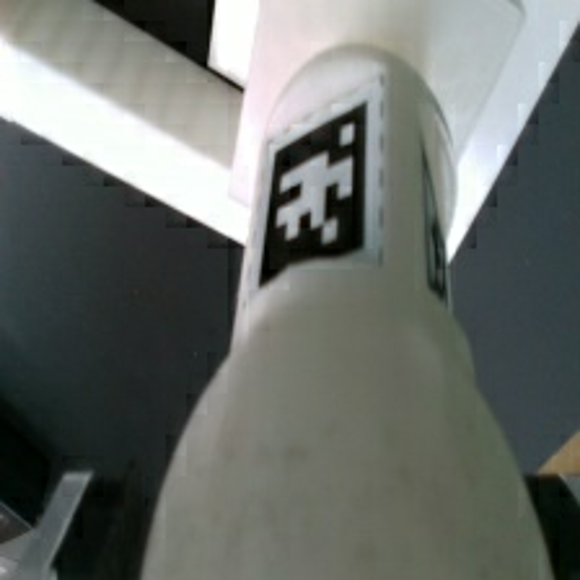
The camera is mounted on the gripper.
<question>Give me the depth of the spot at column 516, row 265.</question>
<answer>20.3cm</answer>
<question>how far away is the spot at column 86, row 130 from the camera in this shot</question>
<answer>14.8cm</answer>
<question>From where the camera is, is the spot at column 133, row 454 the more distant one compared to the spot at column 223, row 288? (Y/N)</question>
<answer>Y</answer>
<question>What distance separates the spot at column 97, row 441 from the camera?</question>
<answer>30.7cm</answer>
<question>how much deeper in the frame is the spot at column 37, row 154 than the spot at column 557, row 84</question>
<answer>3.4cm</answer>
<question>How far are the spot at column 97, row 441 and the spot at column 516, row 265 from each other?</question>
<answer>28.6cm</answer>
